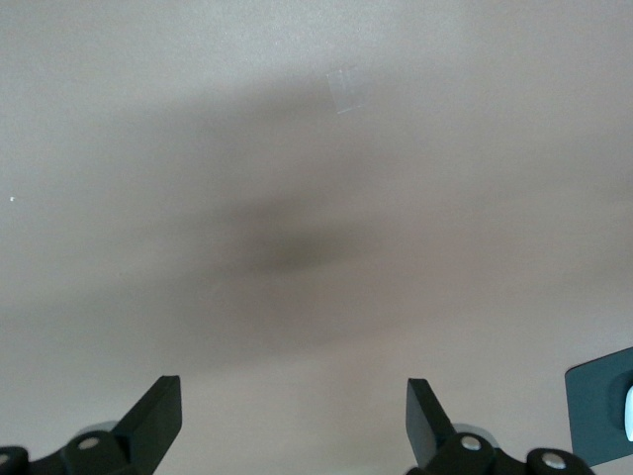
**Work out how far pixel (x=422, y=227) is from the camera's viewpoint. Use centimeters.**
About 35.2 centimeters

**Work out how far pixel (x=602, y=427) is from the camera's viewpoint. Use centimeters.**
About 49.7 centimeters

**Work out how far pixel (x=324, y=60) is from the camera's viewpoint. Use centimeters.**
About 28.6 centimeters

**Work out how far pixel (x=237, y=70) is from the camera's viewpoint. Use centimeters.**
About 28.4 centimeters

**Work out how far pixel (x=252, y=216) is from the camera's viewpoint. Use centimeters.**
About 33.3 centimeters

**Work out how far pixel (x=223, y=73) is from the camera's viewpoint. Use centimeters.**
About 28.4 centimeters

